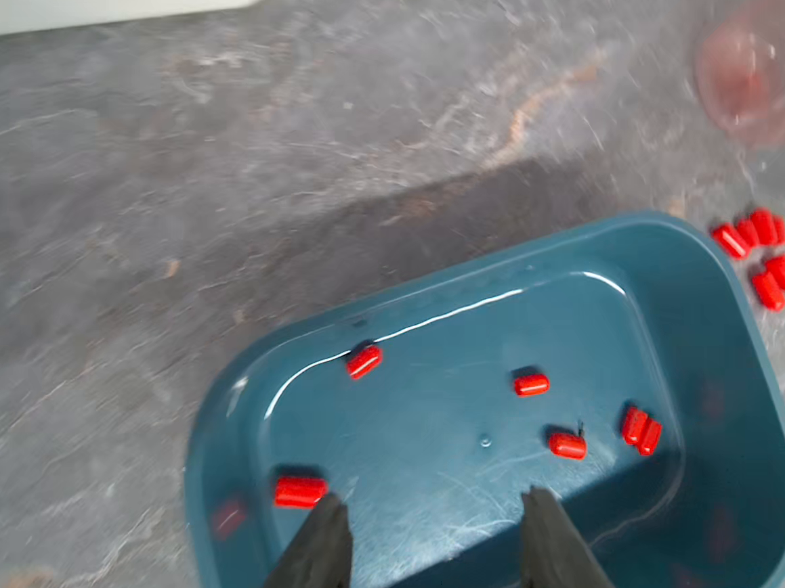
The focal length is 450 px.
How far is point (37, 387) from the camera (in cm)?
20.5
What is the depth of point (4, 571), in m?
0.193
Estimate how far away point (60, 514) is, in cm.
20.0
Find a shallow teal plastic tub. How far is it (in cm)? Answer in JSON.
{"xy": [613, 305], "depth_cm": 26.1}
